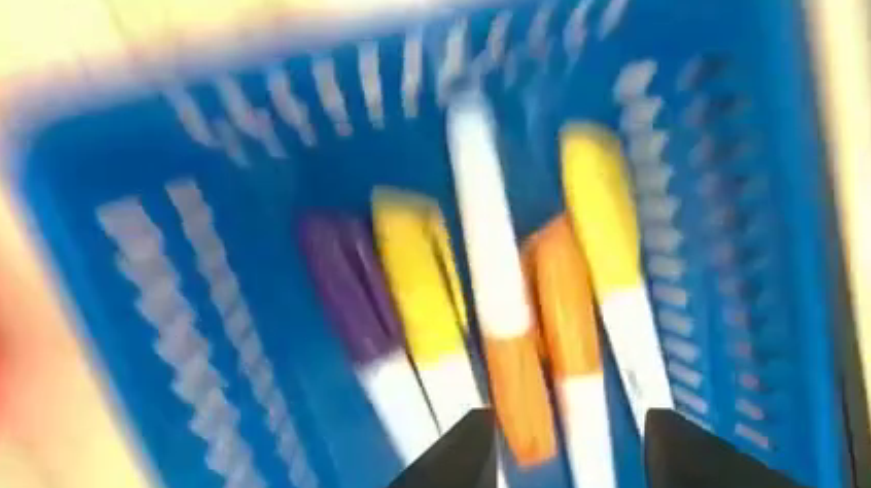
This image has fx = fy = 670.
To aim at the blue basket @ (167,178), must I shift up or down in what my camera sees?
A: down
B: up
B

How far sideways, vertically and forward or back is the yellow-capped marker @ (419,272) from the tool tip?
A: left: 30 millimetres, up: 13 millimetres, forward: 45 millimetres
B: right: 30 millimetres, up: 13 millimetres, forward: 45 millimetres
A

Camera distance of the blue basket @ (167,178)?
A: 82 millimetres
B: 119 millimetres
B

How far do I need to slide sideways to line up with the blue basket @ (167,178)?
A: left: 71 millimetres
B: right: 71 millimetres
A

